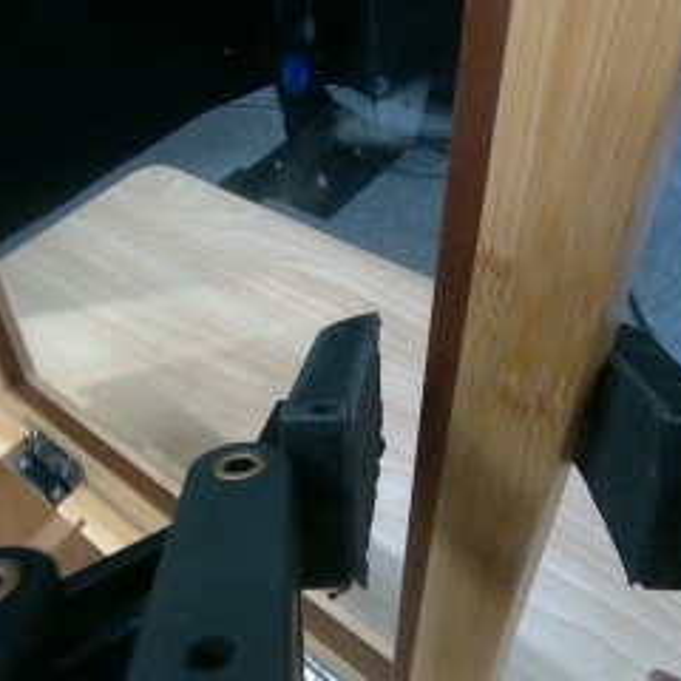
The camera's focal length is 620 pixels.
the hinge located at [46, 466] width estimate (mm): 17
